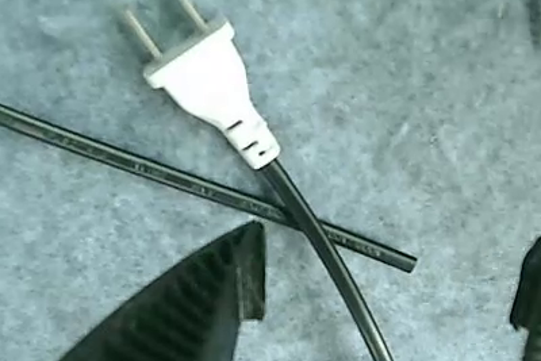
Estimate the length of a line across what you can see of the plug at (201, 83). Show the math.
Physical size ≈ 2.0 cm
Edge pixels: (182, 108), (233, 44)
Apparent size = sqrt((233 - 182)^2 + (108 - 44)^2) = 82 px
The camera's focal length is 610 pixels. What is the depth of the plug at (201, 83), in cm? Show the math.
Depth = focal length * physical size / apparent size = 610 * 2.0 / 82 = 14.9 cm
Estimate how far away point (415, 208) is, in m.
0.18
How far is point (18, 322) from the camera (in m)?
0.17
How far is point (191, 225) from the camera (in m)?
0.17
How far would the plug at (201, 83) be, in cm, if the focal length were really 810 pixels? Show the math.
Depth = focal length * physical size / apparent size = 810 * 2.0 / 82 = 19.8 cm
